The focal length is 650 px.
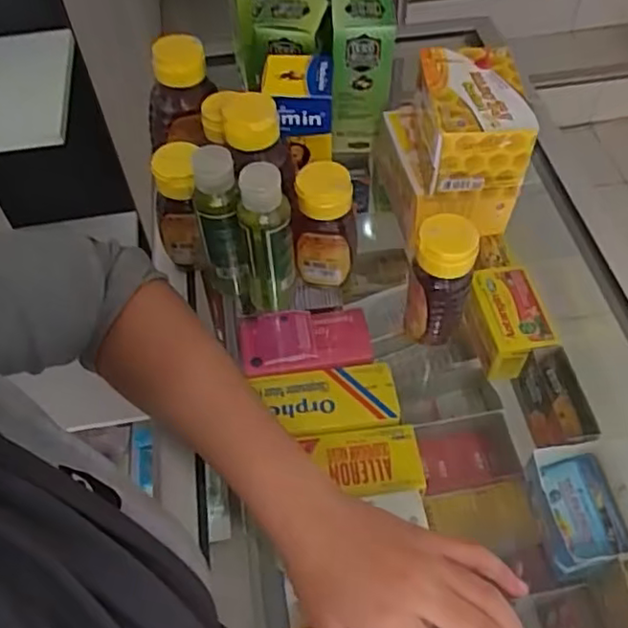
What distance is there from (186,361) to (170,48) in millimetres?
253

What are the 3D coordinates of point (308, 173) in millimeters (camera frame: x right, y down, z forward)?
(-4, -97, 447)

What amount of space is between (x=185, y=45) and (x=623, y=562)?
21.58 inches

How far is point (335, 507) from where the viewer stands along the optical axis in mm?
356

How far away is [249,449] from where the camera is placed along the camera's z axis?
37.9 centimetres

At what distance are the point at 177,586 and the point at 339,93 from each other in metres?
0.426

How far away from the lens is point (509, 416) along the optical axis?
854 mm

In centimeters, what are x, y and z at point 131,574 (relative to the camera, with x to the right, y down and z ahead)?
(-7.9, 11.3, 28.0)

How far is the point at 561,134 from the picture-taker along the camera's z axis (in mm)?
2086

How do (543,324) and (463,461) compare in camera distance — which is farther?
(463,461)

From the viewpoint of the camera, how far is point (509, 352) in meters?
0.673

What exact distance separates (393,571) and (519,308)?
16.72 inches

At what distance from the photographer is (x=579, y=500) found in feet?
1.978

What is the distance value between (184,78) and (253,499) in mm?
325

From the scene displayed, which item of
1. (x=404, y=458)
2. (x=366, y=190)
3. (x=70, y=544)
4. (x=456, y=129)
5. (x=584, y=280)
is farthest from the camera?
(x=584, y=280)

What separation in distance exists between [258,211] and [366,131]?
210mm

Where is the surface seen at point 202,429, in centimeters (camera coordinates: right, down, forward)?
(-6.8, 7.1, 39.7)

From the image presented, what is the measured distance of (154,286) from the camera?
0.448 metres

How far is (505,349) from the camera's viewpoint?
2.206 feet

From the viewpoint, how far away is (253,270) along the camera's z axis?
1.564ft

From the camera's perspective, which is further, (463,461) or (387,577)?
(463,461)

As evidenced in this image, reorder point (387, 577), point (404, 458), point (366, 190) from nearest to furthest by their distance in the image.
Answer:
point (387, 577)
point (404, 458)
point (366, 190)

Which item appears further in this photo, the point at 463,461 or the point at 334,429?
the point at 463,461
